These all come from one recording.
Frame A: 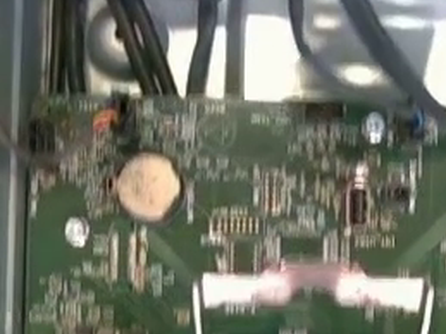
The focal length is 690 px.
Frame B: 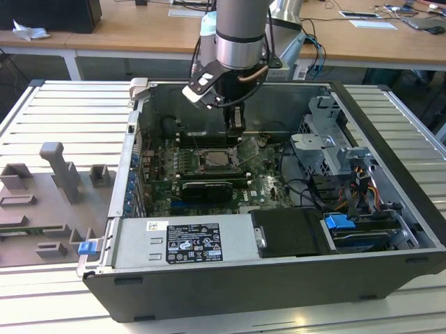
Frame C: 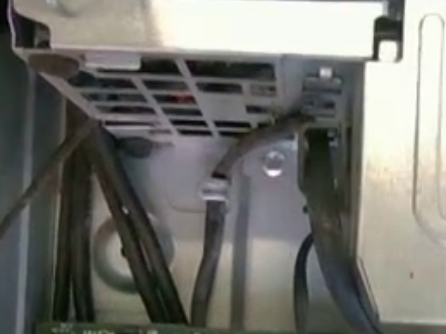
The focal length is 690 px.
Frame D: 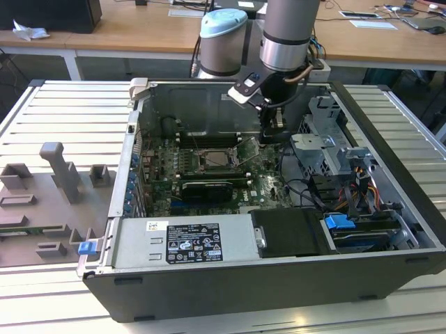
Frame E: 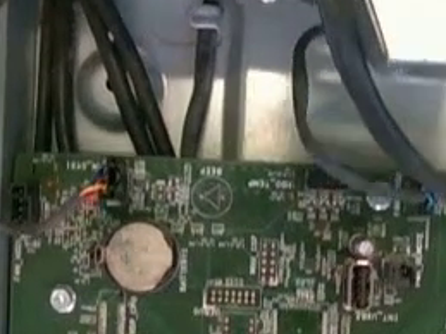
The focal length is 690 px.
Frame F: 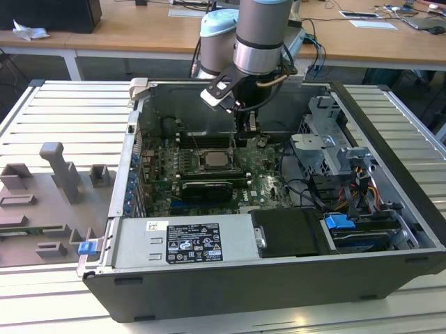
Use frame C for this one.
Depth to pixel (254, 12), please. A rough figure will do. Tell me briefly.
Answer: Seen from the camera, pixel (254, 12) lies at a depth of 0.15 m.
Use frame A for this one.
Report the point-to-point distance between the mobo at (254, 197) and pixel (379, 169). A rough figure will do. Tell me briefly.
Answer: The direct distance between the mobo at (254, 197) and pixel (379, 169) works out to 0.04 m.
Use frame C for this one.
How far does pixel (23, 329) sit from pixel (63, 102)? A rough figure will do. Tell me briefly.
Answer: As the crow flies, pixel (63, 102) to pixel (23, 329) is 0.07 m.
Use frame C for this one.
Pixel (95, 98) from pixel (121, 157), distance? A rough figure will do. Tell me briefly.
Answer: The distance of pixel (95, 98) from pixel (121, 157) is about 0.05 m.
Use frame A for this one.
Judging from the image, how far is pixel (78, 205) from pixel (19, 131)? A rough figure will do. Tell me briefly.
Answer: Pixel (19, 131) lies at a distance from pixel (78, 205) of about 0.03 m.
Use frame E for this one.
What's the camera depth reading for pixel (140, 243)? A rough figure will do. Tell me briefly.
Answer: Seen from the camera, pixel (140, 243) lies at a depth of 0.20 m.
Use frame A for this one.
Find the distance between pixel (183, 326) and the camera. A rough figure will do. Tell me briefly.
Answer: The distance from the camera to pixel (183, 326) is 0.22 m.
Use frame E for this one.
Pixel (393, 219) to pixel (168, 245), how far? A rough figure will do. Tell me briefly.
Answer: Pixel (393, 219) and pixel (168, 245) are 0.07 m apart.
